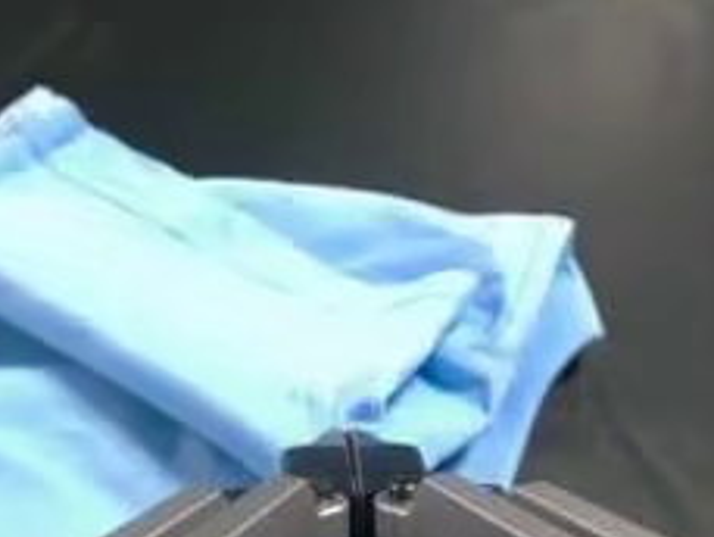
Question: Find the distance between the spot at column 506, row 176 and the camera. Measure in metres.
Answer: 0.374 m

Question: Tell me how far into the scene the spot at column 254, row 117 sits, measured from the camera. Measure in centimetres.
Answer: 38.0 cm

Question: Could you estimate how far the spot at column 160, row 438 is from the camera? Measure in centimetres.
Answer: 27.0 cm

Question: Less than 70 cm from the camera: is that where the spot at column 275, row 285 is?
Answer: yes

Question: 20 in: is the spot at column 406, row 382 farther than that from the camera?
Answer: no

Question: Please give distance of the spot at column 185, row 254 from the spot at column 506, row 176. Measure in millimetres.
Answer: 140 mm

